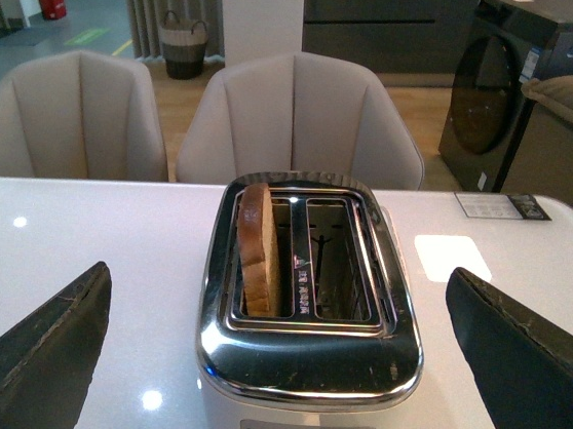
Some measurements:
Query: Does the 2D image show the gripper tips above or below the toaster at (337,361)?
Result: above
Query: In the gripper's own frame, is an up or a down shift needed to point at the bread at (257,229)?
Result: down
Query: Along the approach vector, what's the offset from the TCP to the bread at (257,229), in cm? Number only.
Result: 16.9
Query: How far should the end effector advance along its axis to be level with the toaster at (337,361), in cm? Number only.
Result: 8.7
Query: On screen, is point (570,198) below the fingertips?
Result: no
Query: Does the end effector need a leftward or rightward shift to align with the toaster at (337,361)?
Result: right
